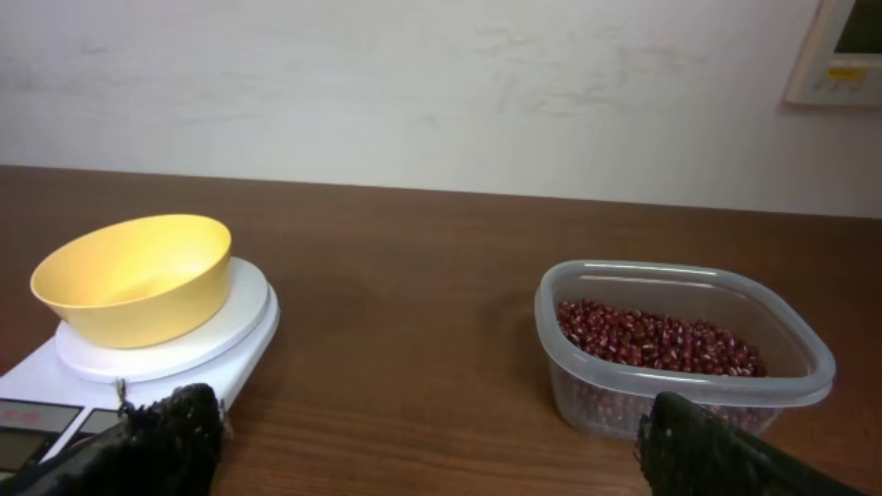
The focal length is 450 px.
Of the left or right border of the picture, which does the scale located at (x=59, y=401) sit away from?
Right
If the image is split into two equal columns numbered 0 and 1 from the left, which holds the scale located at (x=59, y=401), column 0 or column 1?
Column 0
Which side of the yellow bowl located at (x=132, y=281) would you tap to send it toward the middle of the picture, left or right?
Left
